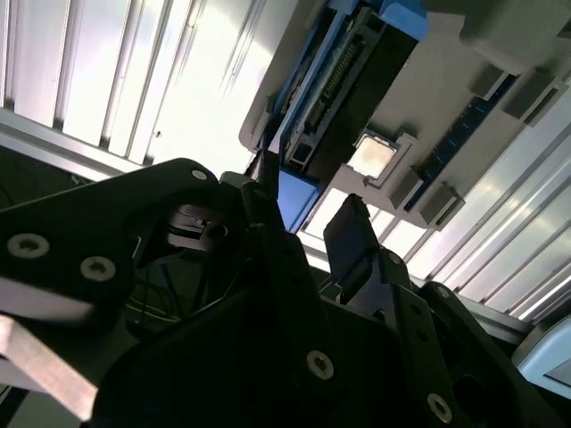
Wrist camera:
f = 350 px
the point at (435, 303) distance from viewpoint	11 centimetres.
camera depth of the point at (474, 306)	42 centimetres.
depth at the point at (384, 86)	13 centimetres.
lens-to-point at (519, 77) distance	27 centimetres.
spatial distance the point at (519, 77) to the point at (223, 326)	30 centimetres.
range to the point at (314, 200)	16 centimetres.
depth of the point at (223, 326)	7 centimetres.
